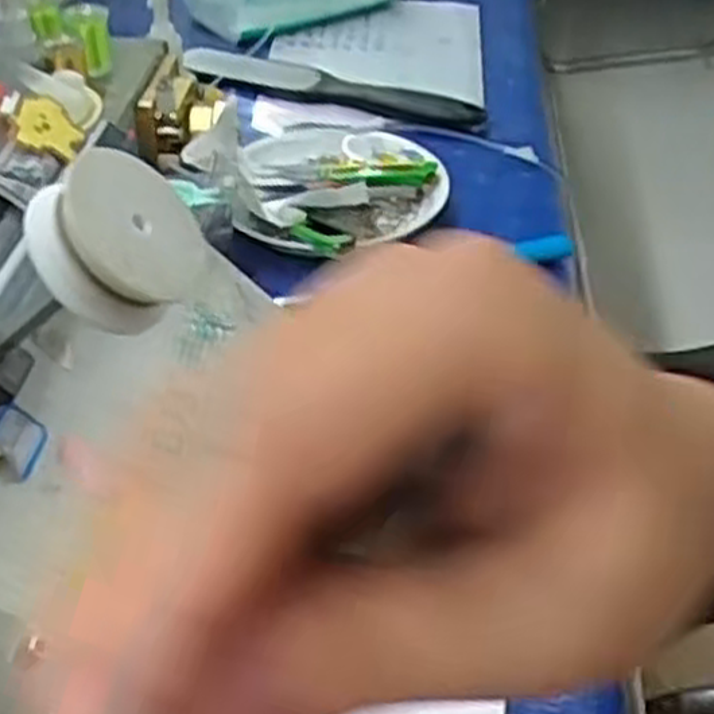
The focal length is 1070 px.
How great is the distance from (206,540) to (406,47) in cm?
71.4

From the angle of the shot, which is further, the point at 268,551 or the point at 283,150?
the point at 283,150

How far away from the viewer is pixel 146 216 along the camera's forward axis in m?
0.296

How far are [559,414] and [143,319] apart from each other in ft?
0.555

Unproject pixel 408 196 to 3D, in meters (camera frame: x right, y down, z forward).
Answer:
(0.029, -0.091, 0.611)

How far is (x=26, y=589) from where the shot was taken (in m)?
0.326

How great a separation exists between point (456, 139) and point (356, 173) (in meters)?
0.089

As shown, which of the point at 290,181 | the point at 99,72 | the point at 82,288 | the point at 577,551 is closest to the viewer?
the point at 577,551

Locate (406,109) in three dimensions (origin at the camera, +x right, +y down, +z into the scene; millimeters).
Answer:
(33, -165, 716)

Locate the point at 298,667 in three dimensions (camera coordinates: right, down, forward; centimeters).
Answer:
(-0.8, 4.0, 13.9)

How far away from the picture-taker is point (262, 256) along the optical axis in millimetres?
573

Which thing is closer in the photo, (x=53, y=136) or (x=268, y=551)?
(x=268, y=551)

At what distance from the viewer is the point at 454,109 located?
2.321 ft

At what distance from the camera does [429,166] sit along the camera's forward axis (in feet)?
2.012

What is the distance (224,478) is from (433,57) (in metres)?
0.695

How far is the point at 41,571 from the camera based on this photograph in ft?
1.098

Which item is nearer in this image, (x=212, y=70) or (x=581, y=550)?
(x=581, y=550)

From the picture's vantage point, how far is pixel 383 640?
143mm

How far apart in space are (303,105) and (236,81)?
54mm

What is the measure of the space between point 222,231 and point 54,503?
0.804ft

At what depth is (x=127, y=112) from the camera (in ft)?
1.803

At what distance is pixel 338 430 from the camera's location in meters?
0.132

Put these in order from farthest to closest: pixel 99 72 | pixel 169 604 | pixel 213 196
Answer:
pixel 99 72 > pixel 213 196 > pixel 169 604
